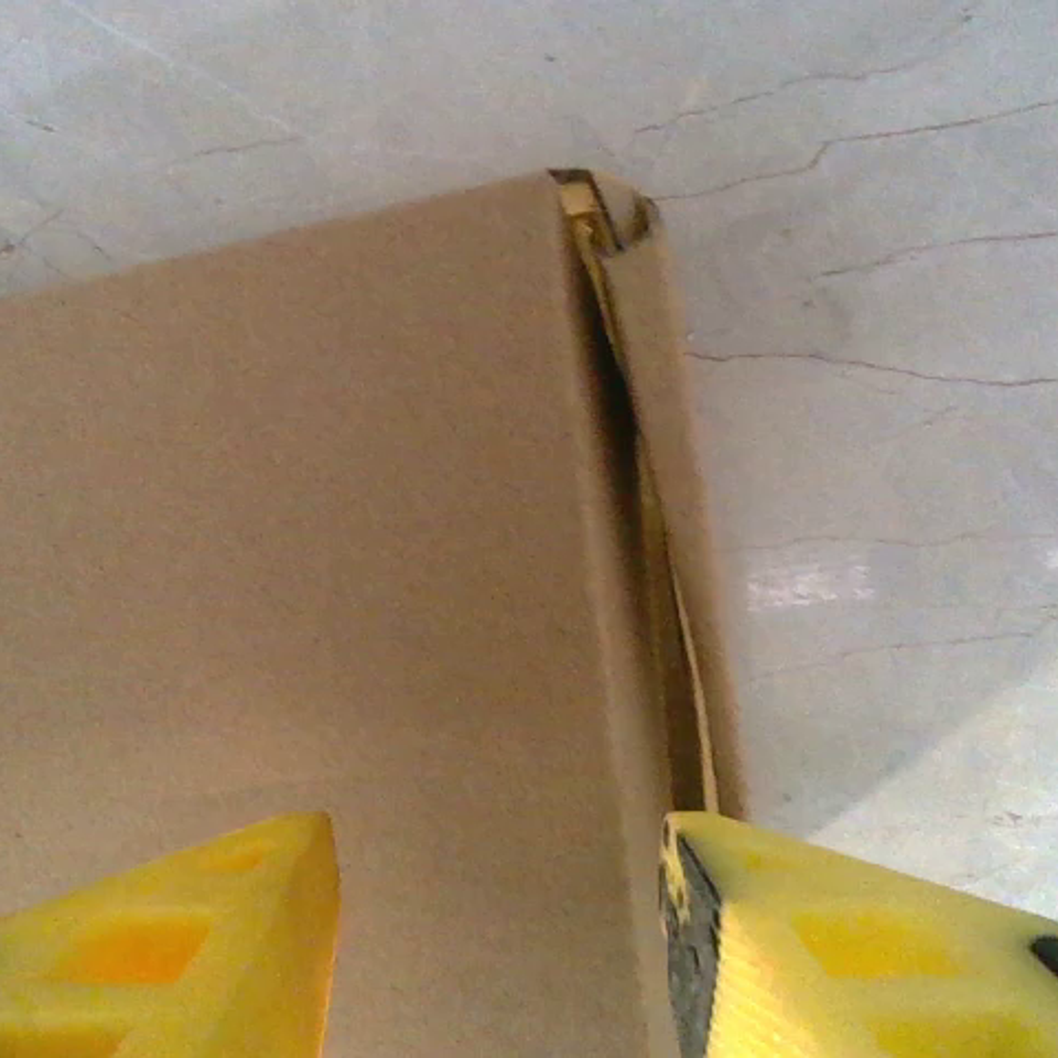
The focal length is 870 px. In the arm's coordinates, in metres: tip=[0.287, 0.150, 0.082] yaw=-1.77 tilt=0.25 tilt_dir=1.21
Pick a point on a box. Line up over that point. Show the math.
Box: at (175, 552)
Where the gripper would land: (588, 570)
Offset right in the picture ≈ -0.052 m
Offset up in the picture ≈ 0.018 m
Picture right, in the arm's axes = (cos(yaw), sin(yaw)) = (cos(-1.77), sin(-1.77)) = (-0.198, -0.980)
Picture up, in the arm's axes = (-sin(yaw), cos(yaw)) = (0.980, -0.198)
Move = offset right × picture right + offset up × picture up = -0.052 × (-0.198, -0.980) + 0.018 × (0.980, -0.198) = (0.028, 0.047) m
Goal = tip + move = (0.287, 0.150) + (0.028, 0.047) = (0.315, 0.197) m
Distance to move = √(0.028² + 0.047²) = 0.055 m
Lined up before the move (within 0.02 m)? 0.055 ≥ 0.02, so no
